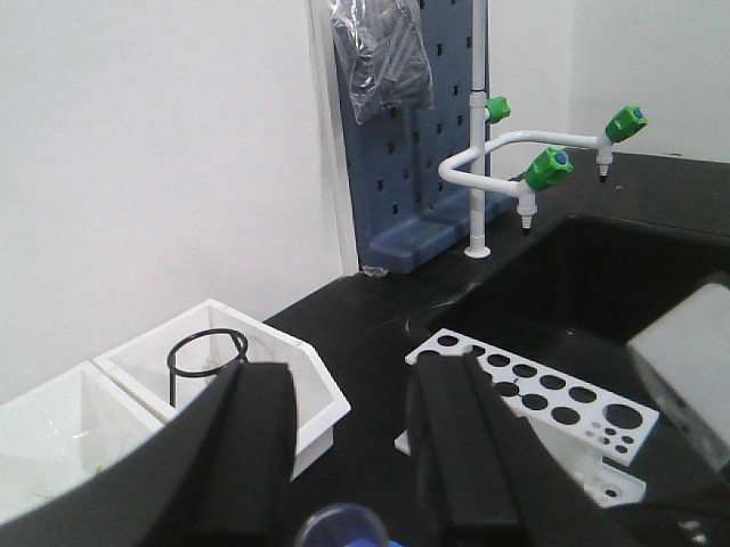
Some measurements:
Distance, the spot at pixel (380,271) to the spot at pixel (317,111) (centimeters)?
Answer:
Estimated: 28.6 centimeters.
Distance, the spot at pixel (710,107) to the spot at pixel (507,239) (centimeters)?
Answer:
Estimated: 65.2 centimeters.
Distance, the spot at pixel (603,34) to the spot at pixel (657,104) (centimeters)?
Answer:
Estimated: 21.2 centimeters.
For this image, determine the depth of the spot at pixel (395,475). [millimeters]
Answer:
It's roughly 579 millimeters from the lens.
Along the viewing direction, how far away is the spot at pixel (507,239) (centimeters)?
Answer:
105.0 centimeters from the camera.
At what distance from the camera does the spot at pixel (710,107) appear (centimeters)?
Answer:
129.2 centimeters or so.
